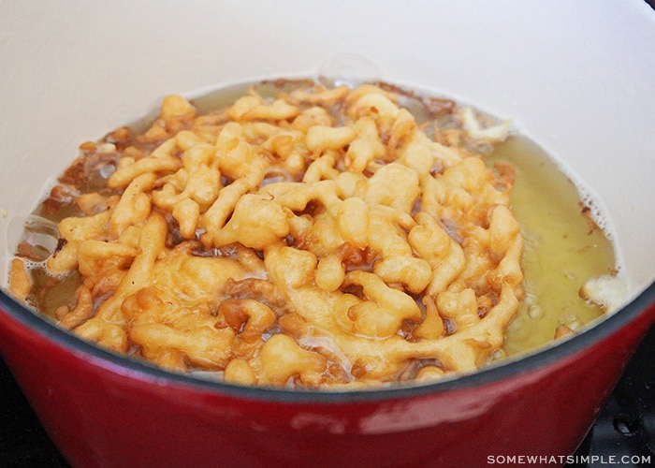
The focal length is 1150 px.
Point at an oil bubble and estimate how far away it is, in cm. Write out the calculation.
Position in the image: (348, 69)
Opposite edges: (318, 68), (379, 71)
Apparent size = √((379 - 318)² + (71 - 68)²) = 61 px
Real size ≈ 2.6 cm
Distance = focal length · real size / apparent size = 1150 · 2.6 / 61 = 49.0 cm
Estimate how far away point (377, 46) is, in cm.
48.4
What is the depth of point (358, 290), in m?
0.370
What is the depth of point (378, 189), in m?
0.391
